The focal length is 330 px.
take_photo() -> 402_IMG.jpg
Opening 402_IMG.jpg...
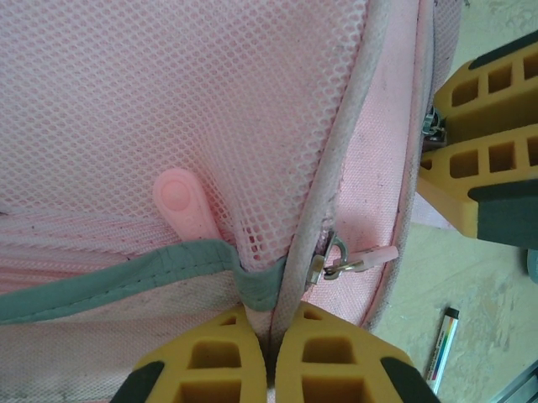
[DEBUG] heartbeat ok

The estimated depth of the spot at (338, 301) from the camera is 10.5 cm.
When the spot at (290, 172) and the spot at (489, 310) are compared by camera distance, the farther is the spot at (489, 310).
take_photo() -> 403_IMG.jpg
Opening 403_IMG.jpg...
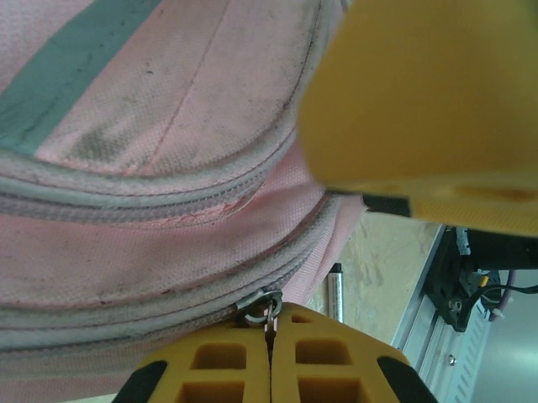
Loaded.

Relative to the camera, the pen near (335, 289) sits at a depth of 24.4 cm.
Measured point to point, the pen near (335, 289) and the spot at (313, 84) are 21.3 cm apart.
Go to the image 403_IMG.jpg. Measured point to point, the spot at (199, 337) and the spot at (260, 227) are 2.9 cm apart.
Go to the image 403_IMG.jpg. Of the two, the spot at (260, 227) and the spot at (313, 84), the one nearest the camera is the spot at (313, 84).
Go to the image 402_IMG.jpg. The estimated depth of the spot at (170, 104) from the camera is 9.8 cm.
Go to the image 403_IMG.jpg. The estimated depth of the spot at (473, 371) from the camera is 33.6 cm.
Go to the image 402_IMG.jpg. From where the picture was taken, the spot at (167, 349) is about 6.8 cm away.
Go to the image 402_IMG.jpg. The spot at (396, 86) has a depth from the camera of 10.8 cm.
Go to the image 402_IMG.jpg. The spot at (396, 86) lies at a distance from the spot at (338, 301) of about 7.3 cm.
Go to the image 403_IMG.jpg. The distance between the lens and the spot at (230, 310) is 7.9 cm.
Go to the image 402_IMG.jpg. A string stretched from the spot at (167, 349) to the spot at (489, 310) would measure 35.3 cm.
